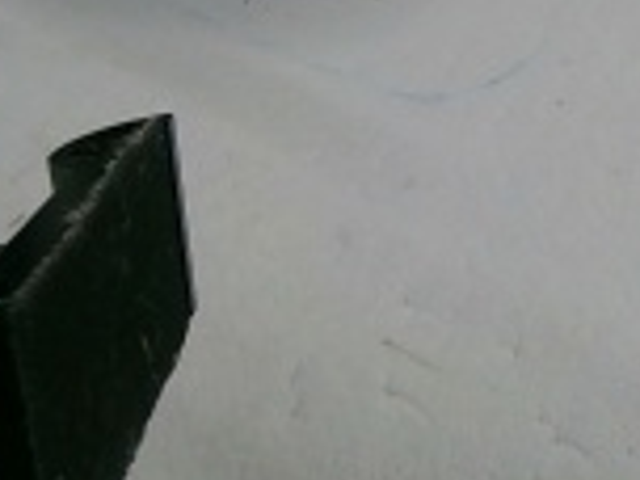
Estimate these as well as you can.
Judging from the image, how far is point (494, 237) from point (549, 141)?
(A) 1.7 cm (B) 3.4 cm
(B)
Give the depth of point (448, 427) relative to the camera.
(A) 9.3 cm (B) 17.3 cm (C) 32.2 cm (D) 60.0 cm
(B)
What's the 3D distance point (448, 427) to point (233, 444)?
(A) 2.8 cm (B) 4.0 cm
(B)
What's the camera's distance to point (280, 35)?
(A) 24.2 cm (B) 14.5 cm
(A)
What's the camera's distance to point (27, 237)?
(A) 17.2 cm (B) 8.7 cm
(B)
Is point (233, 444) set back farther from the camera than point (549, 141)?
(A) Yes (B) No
(B)
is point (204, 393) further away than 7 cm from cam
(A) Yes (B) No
(A)
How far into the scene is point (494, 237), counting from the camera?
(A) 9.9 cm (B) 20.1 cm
(B)
